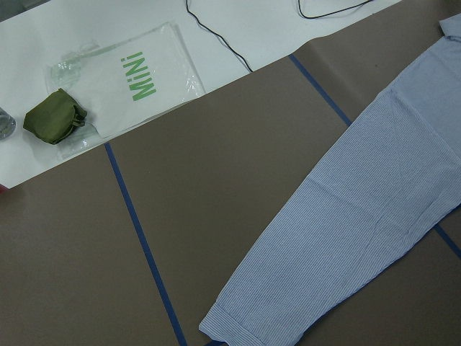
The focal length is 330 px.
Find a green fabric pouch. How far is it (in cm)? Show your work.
Pixel: (55, 115)
Edges: (35, 135), (77, 102)
Span in the image = sqrt((77 - 35)**2 + (135 - 102)**2) = 53 px
Actual span ~ 11.7 cm
Depth = focal length * actual span / span in the image = 330 * 11.7 / 53 = 72.8 cm
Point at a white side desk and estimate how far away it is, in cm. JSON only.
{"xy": [251, 28], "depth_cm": 87.1}
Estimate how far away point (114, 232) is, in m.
0.550
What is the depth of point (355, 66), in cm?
64.2
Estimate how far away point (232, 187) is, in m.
0.560
